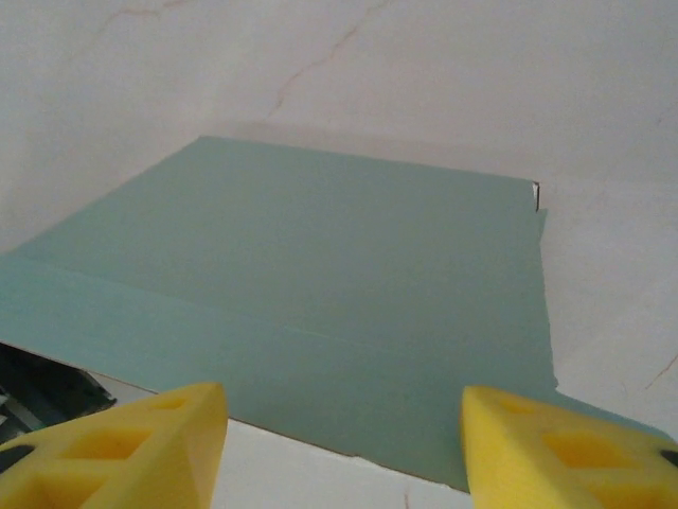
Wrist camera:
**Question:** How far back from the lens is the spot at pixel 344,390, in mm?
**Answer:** 109

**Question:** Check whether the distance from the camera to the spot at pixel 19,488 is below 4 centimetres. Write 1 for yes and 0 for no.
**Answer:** 0

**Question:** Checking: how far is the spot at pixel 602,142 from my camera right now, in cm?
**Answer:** 22.3

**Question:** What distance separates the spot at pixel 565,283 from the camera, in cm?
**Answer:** 22.5

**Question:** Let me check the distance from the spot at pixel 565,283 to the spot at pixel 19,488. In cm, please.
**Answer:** 23.8

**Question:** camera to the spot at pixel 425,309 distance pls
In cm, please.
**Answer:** 13.5

